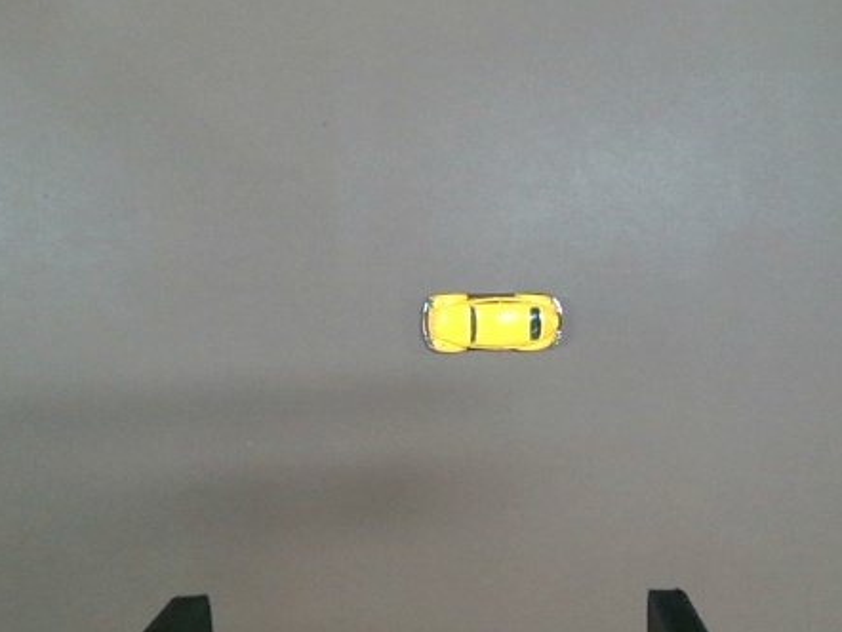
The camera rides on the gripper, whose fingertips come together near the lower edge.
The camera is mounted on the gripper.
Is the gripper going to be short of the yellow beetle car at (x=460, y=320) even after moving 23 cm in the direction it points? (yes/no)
yes
